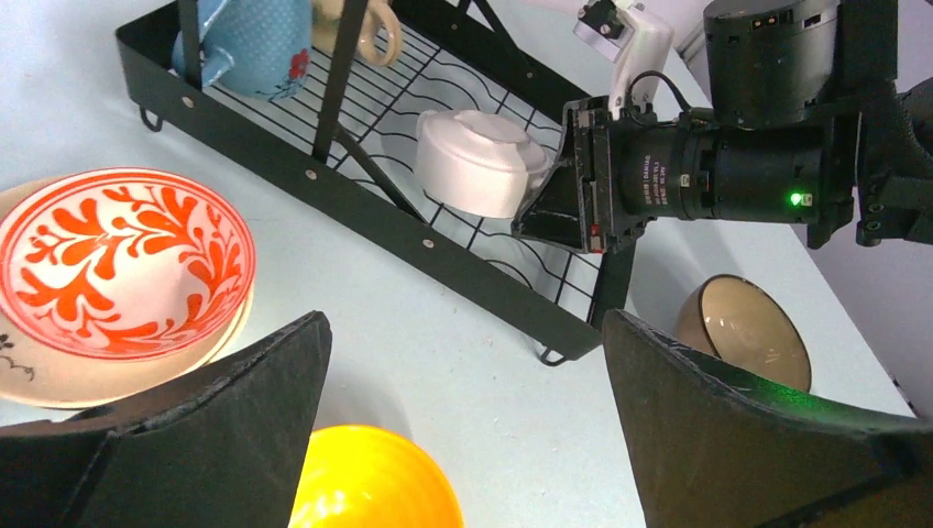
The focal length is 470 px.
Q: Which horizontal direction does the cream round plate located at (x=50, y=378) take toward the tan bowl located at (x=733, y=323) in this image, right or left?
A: Right.
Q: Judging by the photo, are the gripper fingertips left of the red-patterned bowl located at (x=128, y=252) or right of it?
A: Right.
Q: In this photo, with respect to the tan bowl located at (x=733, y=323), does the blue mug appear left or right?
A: Left.
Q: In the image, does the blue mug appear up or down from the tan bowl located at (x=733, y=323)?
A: Up.
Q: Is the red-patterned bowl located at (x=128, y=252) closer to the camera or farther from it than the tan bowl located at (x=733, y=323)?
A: Closer.
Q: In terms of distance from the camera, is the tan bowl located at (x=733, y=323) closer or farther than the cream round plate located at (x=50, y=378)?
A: Farther.
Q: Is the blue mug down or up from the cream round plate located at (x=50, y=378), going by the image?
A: Up.
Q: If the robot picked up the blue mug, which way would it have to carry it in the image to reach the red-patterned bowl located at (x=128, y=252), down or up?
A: Down.
